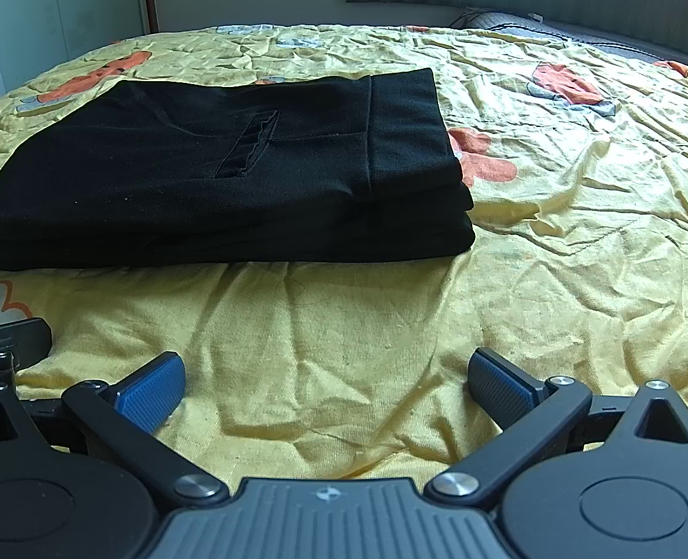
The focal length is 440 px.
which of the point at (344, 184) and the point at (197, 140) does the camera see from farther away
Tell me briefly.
The point at (197, 140) lies farther out.
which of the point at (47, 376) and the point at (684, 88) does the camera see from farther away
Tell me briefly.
The point at (684, 88) lies farther out.
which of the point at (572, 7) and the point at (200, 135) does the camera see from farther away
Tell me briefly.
The point at (572, 7) lies farther out.
